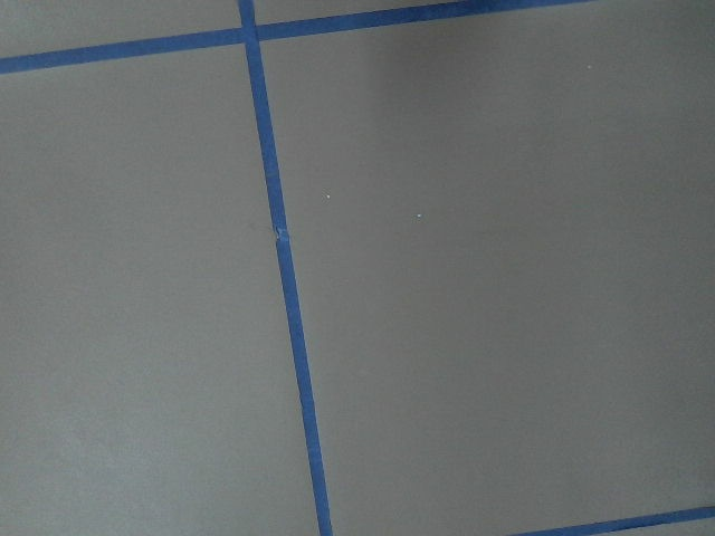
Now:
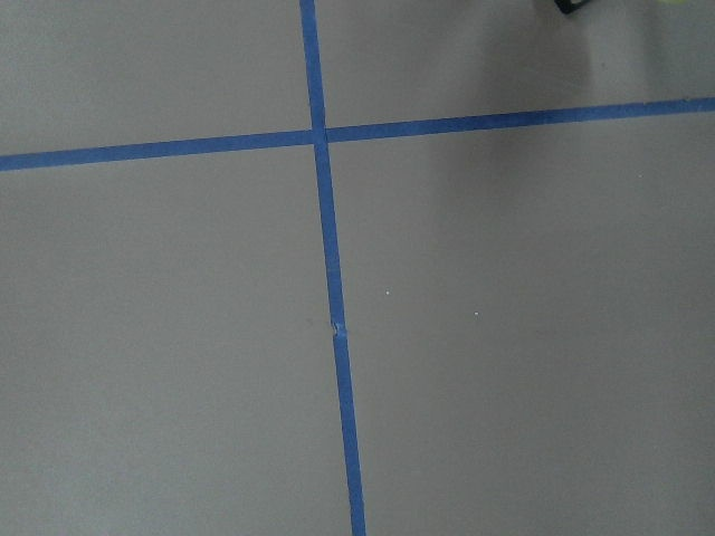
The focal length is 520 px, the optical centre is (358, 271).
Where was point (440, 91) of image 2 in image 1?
out of view
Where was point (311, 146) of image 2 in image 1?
[241, 45]
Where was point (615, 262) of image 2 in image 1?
[561, 159]
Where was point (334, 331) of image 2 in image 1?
[276, 236]
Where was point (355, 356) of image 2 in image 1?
[299, 261]
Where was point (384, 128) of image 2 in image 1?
[317, 24]
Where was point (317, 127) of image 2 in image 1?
[247, 25]
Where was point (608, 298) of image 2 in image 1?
[554, 196]
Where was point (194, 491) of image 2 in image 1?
[150, 394]
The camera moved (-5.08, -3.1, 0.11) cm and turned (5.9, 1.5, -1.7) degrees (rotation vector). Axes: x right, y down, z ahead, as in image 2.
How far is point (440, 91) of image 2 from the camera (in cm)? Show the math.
In image 1: out of view, so can't triangulate
Depth ≈ 36.3 cm
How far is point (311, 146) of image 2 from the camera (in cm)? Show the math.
In image 1: (241, 45)
Lens distortion: small
Corrected for the turn = (241, 45) rotated by (-5.9, -1.5, 1.7) degrees = (237, 102)
Shift in x = 237 - 311 = -74 px
Pixels from centre = 237 - 358 = -121 px
Depth = (focal length · move right - pixels from centre · move ahead) / shift = (520 · (-5.08) - (-121) · 0.11) / (-74) = (-2641.6 - (-13.31)) / (-74) = -2628.29 / (-74) = 35.5 cm
